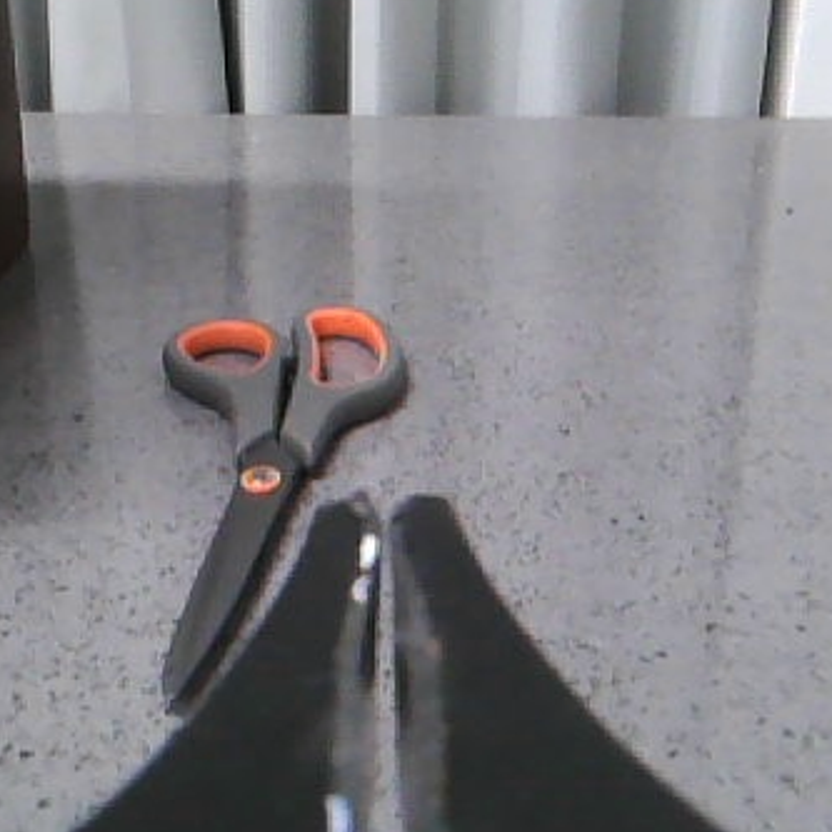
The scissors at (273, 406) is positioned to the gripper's left.
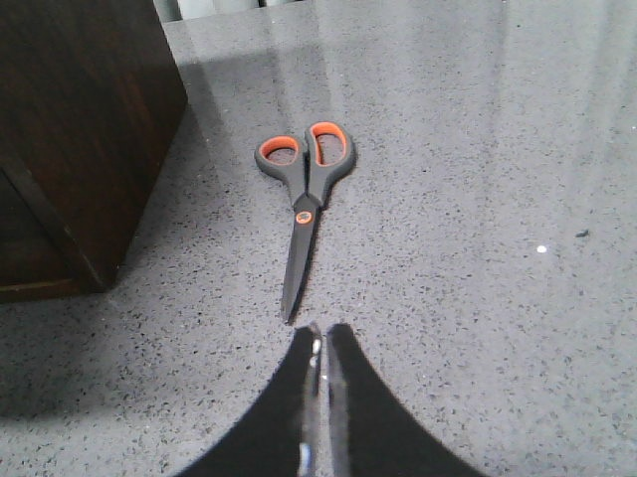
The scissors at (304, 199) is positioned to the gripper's left.
